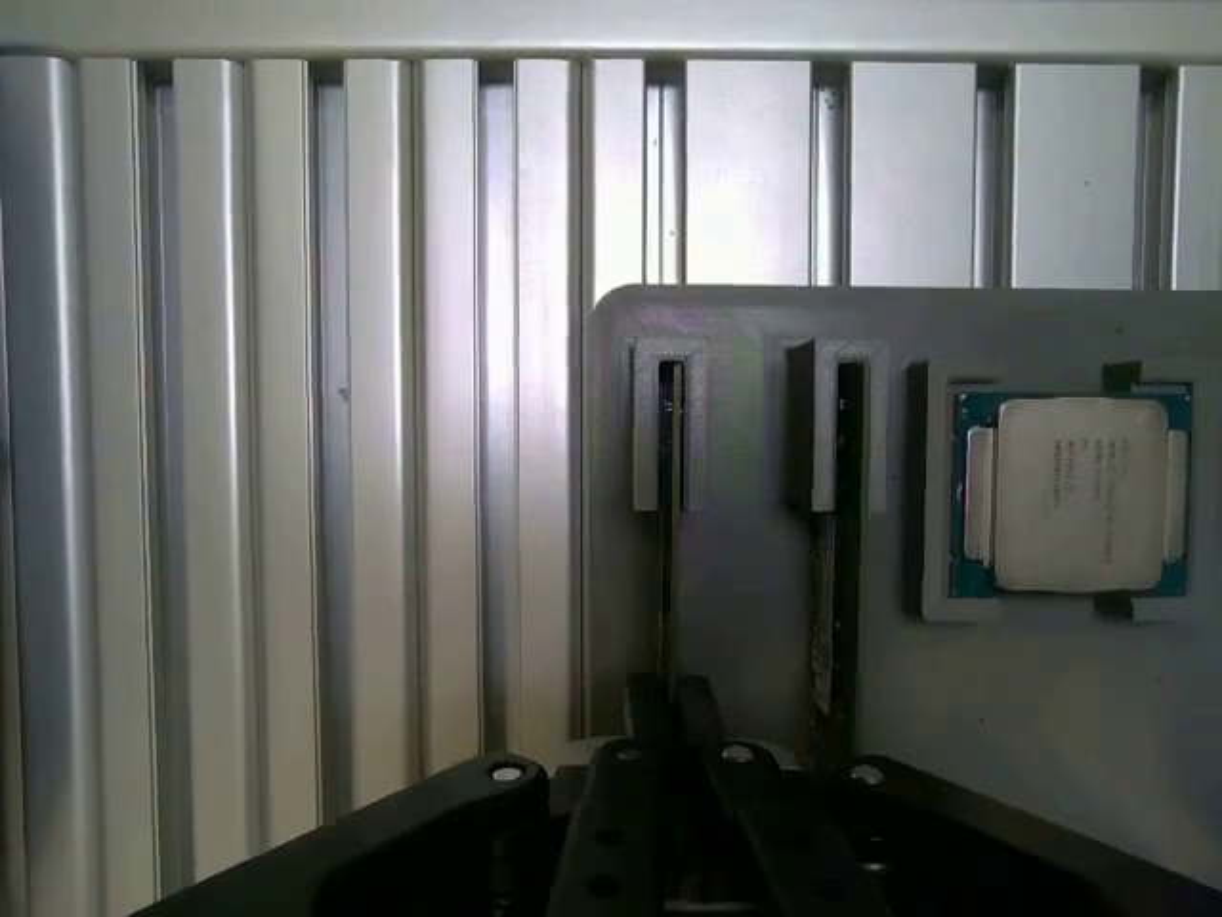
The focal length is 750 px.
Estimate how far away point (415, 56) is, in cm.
17.4
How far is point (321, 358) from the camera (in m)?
0.18
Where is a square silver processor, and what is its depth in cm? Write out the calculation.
Location: (1079, 514)
Edges: (1080, 398), (1080, 593)
Apparent size = 593 - 398 = 195 px
True size: about 4.2 cm
Depth = focal length * true size / apparent size = 750 * 4.2 / 195 = 16.2 cm
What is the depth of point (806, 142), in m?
0.17
